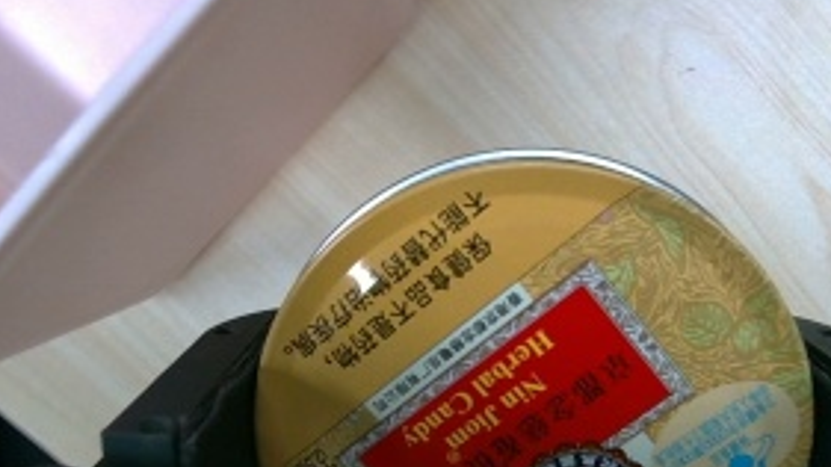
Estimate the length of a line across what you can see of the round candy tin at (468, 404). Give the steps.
True size ≈ 6.0 cm
Opposite edges: (258, 404), (808, 404)
Size in pixels = 808 - 258 = 550 px
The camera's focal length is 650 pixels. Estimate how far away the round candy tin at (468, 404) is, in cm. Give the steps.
Depth = focal length × true size / size in pixels = 650 × 6.0 / 550 = 7.1 cm
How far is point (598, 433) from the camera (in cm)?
6.9
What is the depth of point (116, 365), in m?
0.227
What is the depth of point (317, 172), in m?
0.214
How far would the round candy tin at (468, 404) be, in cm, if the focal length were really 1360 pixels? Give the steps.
Depth = focal length × true size / size in pixels = 1360 × 6.0 / 550 = 14.8 cm
